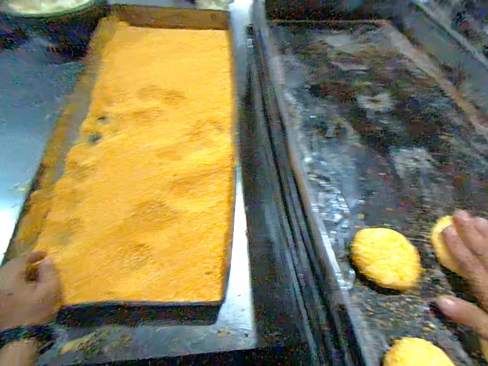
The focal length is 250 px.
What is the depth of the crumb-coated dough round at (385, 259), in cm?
28.6
